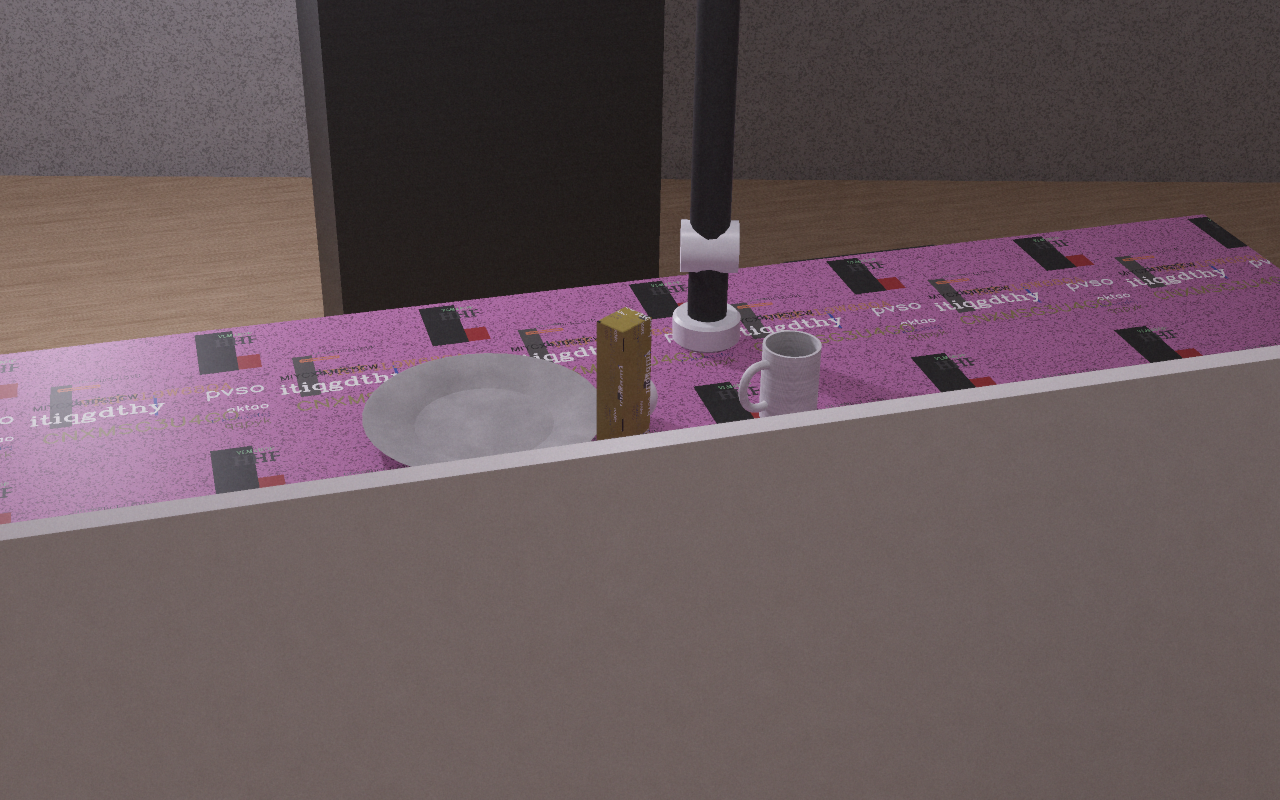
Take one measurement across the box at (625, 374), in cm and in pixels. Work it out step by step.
True span ≈ 5.6 cm
Edges: (596, 374), (650, 374)
Apparent span = 650 - 596 = 54 px
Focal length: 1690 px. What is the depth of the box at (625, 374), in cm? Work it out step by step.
Depth = focal length * true span / apparent span = 1690 * 5.6 / 54 = 175.3 cm
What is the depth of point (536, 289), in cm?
330.2
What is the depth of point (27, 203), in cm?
458.7
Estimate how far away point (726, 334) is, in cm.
203.1
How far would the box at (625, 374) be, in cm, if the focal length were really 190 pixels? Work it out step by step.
Depth = focal length * true span / apparent span = 190 * 5.6 / 54 = 19.7 cm
